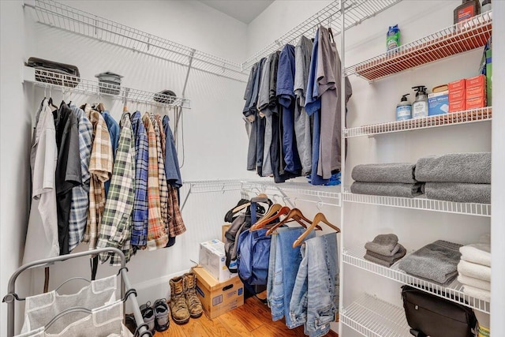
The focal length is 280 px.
> Out of the wooden hanger at x=291, y=217 and the surface at x=472, y=173, which one is the farther away?
(A) the surface at x=472, y=173
(B) the wooden hanger at x=291, y=217
(B) the wooden hanger at x=291, y=217
> Out of the surface at x=320, y=85 and the surface at x=114, y=170, which one is the farther away?
(A) the surface at x=114, y=170
(B) the surface at x=320, y=85
(A) the surface at x=114, y=170
> Tell me the distance from the camera to the surface at x=269, y=255.
(A) 157 centimetres
(B) 107 centimetres
(A) 157 centimetres
